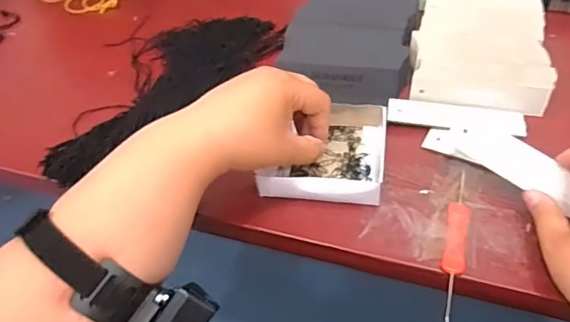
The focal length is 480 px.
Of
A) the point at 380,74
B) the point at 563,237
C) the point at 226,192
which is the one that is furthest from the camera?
the point at 380,74

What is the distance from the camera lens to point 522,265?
347mm

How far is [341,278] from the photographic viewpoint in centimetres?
103.5

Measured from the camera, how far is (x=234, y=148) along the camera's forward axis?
342 mm

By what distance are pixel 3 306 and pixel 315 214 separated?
22.4cm

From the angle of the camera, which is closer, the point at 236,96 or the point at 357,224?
the point at 236,96

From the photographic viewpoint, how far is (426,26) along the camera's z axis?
0.521 meters

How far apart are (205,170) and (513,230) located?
243 mm

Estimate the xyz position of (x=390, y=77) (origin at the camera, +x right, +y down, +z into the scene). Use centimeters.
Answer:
(10.7, -8.3, 48.3)

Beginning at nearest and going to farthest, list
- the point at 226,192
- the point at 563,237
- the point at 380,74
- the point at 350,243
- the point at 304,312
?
the point at 563,237 < the point at 350,243 < the point at 226,192 < the point at 380,74 < the point at 304,312

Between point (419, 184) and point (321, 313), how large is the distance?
0.689 meters

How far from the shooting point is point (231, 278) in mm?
1052

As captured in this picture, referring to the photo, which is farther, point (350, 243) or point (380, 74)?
point (380, 74)

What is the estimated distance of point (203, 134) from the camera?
0.336 metres

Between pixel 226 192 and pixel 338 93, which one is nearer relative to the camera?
pixel 226 192

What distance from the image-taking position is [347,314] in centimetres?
100.6

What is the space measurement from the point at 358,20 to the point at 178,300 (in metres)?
0.365

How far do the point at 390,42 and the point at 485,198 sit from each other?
0.665 ft

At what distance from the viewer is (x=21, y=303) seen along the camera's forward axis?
0.957 feet

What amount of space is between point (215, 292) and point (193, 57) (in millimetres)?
645

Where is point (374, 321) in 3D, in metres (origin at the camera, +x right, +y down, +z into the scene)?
(0.190, 0.337, 0.986)

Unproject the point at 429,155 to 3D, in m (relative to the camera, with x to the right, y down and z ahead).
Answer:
(0.131, -0.004, 0.431)

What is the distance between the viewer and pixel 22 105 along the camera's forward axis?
0.654m
